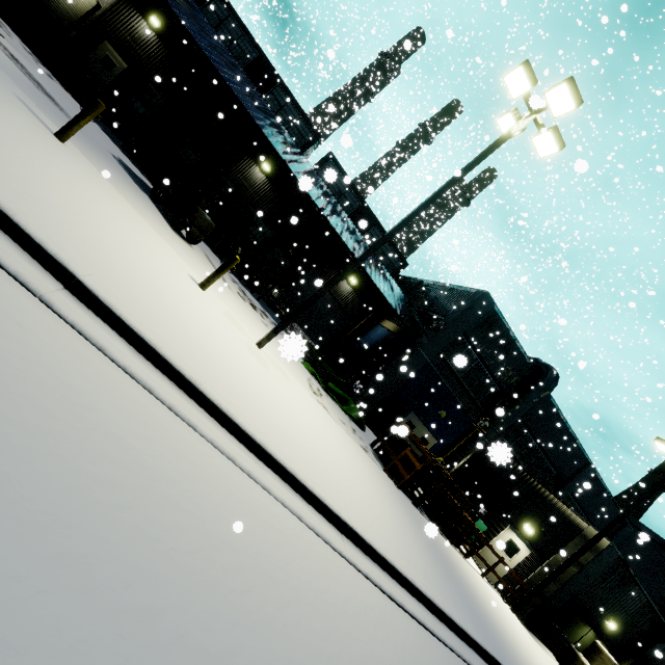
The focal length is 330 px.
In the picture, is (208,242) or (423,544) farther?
(208,242)

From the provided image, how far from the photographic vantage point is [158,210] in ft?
39.2

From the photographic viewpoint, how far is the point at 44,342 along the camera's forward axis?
9.58 ft

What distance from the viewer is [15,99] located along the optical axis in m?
6.38

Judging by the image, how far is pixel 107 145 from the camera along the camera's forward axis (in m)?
12.7

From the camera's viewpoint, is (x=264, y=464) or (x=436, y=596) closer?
(x=264, y=464)

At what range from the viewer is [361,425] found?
51.8ft

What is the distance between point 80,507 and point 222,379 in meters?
2.89

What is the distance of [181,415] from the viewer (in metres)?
3.82

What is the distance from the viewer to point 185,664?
2.01 metres

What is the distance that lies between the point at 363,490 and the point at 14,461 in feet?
21.4

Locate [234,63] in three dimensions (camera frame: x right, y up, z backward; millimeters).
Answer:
(-5579, 15260, -18891)

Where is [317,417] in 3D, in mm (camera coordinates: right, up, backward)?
(-401, -2254, -8852)

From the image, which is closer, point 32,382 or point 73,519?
point 73,519

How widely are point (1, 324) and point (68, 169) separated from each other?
4.89m

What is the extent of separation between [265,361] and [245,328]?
1328 mm

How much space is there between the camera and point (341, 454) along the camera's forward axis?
8086mm

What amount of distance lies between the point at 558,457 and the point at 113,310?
28.2m

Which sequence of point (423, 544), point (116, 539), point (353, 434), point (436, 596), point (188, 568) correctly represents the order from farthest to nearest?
point (353, 434), point (423, 544), point (436, 596), point (188, 568), point (116, 539)

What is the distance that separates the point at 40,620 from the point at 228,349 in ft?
16.3

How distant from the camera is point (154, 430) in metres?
3.30

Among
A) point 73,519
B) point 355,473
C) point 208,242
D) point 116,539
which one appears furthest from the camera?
point 208,242

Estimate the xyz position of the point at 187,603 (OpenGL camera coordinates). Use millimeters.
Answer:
(-1000, -1868, -2295)
